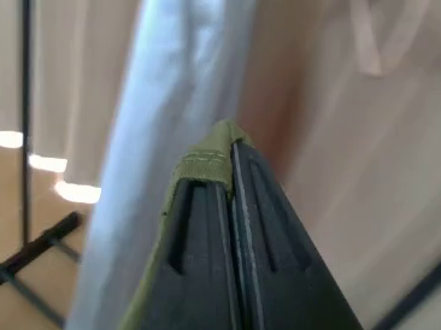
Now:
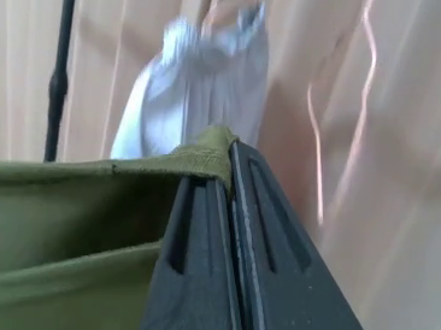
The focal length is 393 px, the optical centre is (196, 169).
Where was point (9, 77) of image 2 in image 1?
out of view
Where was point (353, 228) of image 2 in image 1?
[354, 100]
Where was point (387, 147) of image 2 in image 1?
[403, 12]
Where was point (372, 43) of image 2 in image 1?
out of view
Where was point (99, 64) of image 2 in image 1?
out of view
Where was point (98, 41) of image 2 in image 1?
out of view
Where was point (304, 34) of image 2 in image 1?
out of view
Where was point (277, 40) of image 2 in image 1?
out of view
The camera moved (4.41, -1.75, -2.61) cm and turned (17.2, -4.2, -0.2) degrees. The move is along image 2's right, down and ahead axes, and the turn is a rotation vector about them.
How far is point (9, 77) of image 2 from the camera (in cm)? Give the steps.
In image 1: out of view, so can't triangulate
Estimated depth ≈ 94.5 cm
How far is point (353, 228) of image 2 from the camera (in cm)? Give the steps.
In image 1: (354, 100)
Lens distortion: small
Without the rotation = (354, 100) rotated by (-17.2, 4.2, 0.2) degrees = (387, 219)
Parallax in x = 387 − 353 = 34 px
Pixels from centre = 387 − 196 = 191 px
Depth = (focal length × move right − pixels from centre × move ahead) / parallax = (393 × 4.41 − 191 × (-2.61)) / 34 = (1733.13 − (-498.51)) / 34 = 2231.64 / 34 = 65.6 cm
